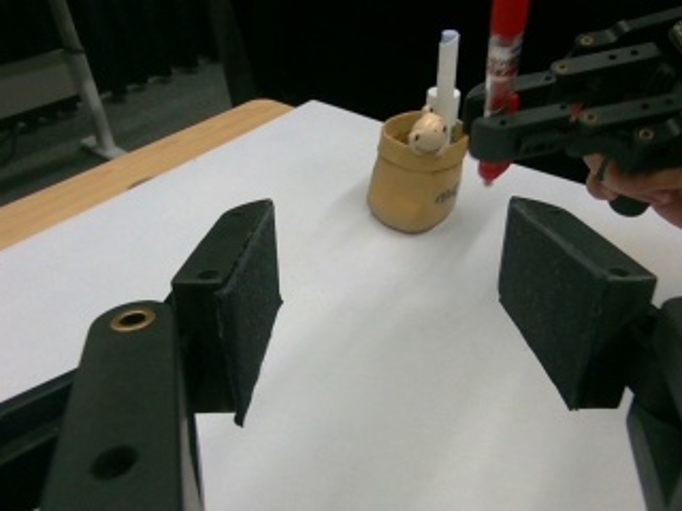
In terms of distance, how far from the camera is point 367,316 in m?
0.324

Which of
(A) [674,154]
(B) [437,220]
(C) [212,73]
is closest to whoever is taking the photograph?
(A) [674,154]

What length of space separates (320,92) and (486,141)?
121.0 centimetres

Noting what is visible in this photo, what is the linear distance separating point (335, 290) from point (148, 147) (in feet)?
1.105

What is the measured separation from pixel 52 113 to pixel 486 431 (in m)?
2.369

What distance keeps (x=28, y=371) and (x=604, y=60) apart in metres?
0.360

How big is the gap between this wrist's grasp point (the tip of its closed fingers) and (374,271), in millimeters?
254

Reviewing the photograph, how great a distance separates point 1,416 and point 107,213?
1.284 feet

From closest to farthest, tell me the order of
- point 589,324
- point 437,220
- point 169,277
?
point 589,324
point 169,277
point 437,220

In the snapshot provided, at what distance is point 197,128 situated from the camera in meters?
0.588

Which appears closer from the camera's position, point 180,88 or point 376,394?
point 376,394

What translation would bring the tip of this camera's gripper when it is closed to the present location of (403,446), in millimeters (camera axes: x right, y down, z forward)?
(26, 109, 145)

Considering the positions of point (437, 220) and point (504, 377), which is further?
point (437, 220)

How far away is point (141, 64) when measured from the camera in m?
2.289

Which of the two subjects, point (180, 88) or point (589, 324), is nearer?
point (589, 324)

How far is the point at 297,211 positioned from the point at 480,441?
250 millimetres

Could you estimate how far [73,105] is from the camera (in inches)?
83.41

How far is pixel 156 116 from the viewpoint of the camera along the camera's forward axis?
2.114 m

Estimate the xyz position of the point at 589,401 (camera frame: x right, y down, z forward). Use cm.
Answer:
(4.4, 2.6, 8.1)

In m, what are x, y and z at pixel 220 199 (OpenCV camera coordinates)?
(-0.112, -0.053, 0.437)

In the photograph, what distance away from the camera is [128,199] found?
43.5 cm

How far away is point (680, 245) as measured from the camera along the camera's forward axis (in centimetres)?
38.5

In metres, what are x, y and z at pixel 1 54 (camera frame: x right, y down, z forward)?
(-1.290, -0.766, 1.795)

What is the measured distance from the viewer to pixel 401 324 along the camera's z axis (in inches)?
12.54

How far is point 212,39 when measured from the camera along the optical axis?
255.5cm

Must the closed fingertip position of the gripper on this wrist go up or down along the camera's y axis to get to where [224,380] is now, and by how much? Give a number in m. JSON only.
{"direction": "down", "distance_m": 0.026}

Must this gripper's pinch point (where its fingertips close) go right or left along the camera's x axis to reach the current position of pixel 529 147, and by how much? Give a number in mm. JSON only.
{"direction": "right", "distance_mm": 74}
